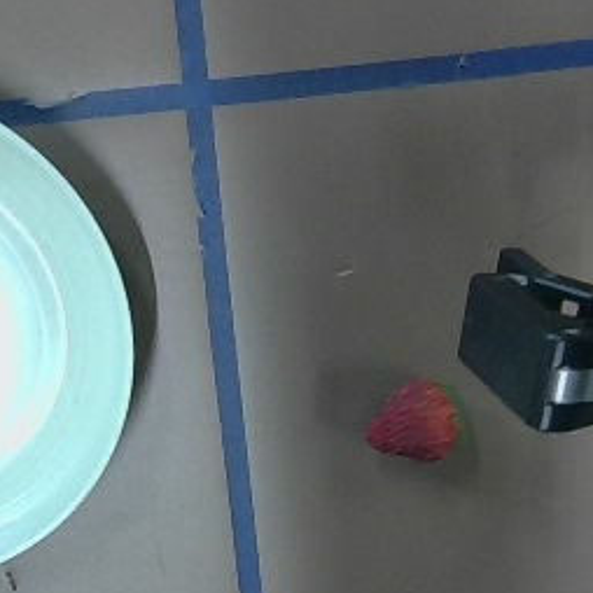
The depth of the small red strawberry is 17.1 inches.
Side to side, the width of the small red strawberry is about 1.3 inches.
